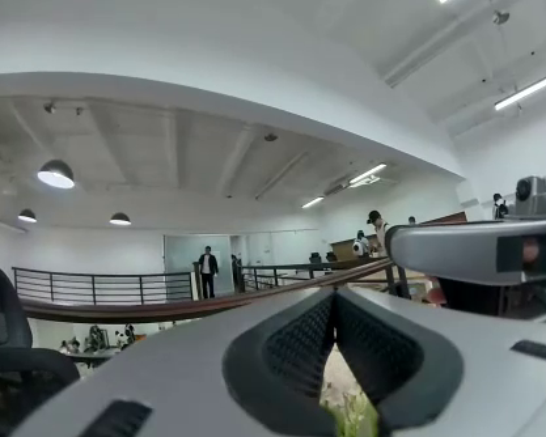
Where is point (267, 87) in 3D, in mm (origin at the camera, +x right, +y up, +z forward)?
(-84, 978, 1316)

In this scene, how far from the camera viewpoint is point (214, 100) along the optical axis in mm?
1185

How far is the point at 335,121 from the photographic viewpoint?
1.535 m

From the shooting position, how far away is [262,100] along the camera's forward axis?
4.183 ft

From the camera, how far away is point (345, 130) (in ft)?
5.107

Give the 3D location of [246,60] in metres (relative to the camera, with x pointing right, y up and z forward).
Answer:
(-0.270, 1.197, 1.282)

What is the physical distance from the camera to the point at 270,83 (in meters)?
1.334

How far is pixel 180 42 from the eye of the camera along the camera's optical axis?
107.2 centimetres

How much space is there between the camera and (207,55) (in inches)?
45.24

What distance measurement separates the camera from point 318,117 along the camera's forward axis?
1.463m

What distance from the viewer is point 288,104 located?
4.470ft
